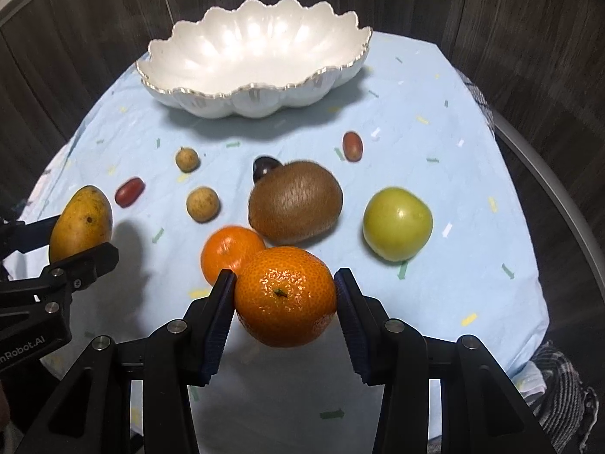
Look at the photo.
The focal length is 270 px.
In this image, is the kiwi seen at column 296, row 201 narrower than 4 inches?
Yep.
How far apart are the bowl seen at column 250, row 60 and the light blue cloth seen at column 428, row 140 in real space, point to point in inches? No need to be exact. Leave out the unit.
10
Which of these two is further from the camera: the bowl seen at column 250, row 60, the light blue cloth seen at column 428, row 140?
bowl
